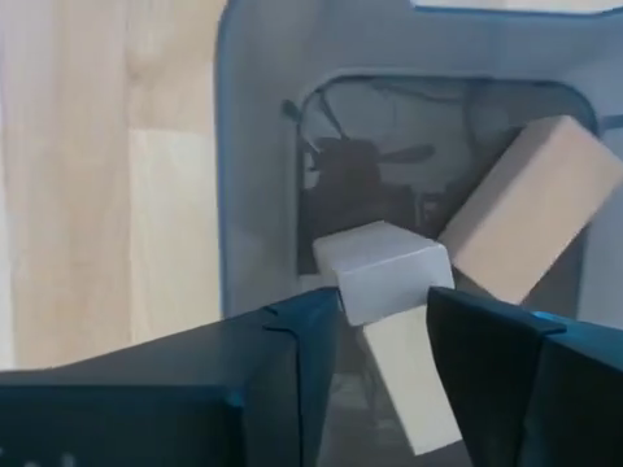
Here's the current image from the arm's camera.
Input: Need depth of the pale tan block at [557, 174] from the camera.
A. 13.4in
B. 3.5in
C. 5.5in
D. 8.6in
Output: C.
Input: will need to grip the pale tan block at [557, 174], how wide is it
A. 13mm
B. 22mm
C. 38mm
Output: C.
